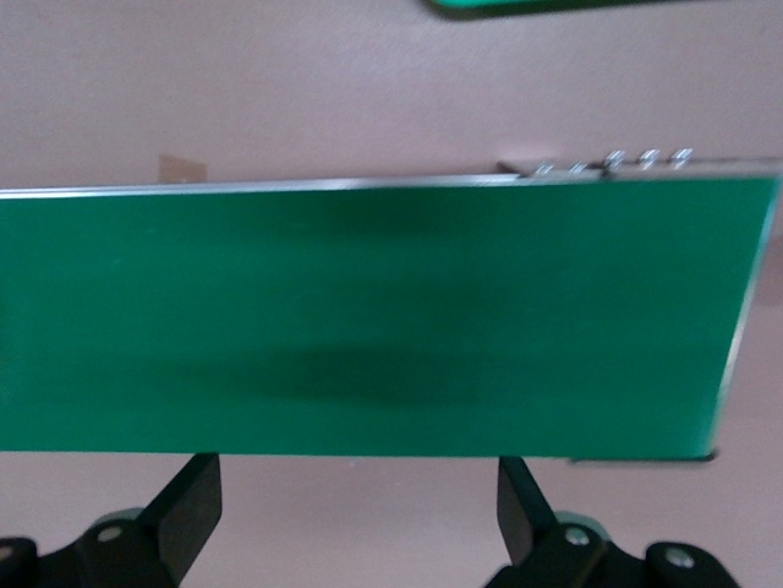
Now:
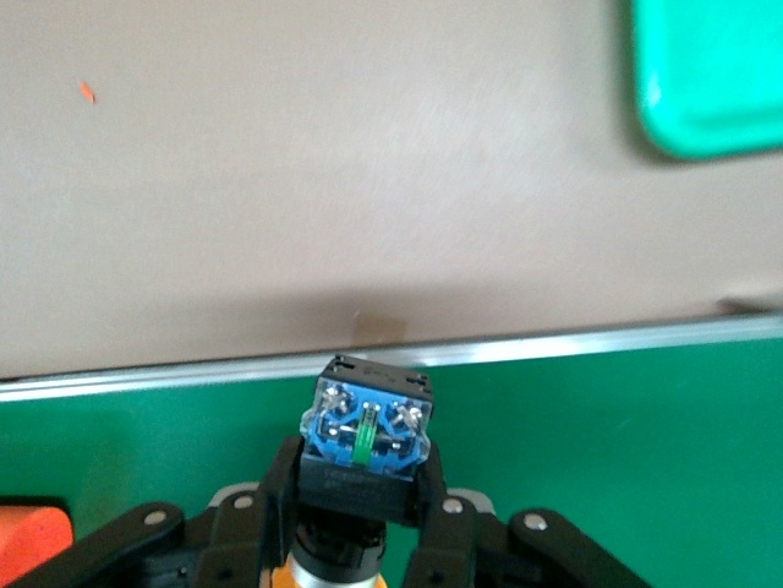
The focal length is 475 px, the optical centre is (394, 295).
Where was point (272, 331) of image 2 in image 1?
[83, 169]
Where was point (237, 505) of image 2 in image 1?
on the gripper
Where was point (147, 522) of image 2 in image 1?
on the gripper
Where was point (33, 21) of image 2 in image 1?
out of view
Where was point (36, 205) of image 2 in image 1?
out of view
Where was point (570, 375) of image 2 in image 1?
[280, 211]
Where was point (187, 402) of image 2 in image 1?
out of view
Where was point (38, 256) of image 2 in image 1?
out of view
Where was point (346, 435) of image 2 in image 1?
out of view
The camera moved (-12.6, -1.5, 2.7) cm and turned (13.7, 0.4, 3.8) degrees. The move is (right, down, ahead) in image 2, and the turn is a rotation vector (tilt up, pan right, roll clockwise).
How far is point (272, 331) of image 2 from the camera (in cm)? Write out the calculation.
Same point in image 1: (83, 169)
Lens distortion: small
Without the rotation = (83, 169) rotated by (-13.7, -0.4, -3.8) degrees = (83, 305)
Disparity in x = 83 - 272 = -189 px
Pixels from centre = 83 - 394 = -311 px
Depth = (focal length * move right - pixels from centre * move ahead) / disparity = (475 * (-12.6) - (-311) * 2.7) / (-189) = (-5985 - (-839.7)) / (-189) = -5145.3 / (-189) = 27.2 cm
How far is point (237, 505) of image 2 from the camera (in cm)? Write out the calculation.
Same point in image 1: it moves with the camera, so can't triangulate
Estimated depth: about 11.5 cm
